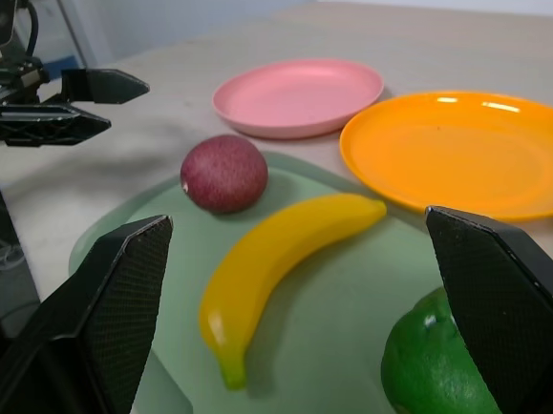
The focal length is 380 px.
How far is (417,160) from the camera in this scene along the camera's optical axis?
30.5 centimetres

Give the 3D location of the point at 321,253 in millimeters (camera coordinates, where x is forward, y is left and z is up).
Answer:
(239, -28, -29)

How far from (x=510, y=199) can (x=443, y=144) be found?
81mm

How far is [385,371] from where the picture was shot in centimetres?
14.5

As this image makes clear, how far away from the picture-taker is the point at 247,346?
19.2cm

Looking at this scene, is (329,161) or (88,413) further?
(329,161)

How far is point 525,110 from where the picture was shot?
32.6 cm

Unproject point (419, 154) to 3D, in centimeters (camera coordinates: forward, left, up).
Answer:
(31.2, -11.8, 4.4)

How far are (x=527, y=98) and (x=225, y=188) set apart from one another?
1.017 ft

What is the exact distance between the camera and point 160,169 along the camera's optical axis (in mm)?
353

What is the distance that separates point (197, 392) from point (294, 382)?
4.7 centimetres

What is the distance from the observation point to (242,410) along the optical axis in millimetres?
171

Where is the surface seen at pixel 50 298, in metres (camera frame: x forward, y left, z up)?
(0.061, 0.038, -0.015)

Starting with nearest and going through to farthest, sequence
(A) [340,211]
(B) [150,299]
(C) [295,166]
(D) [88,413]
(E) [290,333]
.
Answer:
(D) [88,413] < (B) [150,299] < (E) [290,333] < (A) [340,211] < (C) [295,166]

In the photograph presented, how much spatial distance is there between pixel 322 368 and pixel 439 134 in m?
0.238

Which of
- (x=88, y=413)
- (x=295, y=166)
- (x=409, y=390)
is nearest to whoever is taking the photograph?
(x=88, y=413)

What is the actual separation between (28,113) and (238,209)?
0.499ft

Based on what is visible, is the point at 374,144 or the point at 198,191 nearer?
the point at 198,191

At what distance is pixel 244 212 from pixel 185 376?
0.125 metres

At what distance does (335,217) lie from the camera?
0.241 meters

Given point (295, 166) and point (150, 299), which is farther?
point (295, 166)

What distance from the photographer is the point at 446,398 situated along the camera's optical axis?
0.126m

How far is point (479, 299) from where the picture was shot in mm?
79
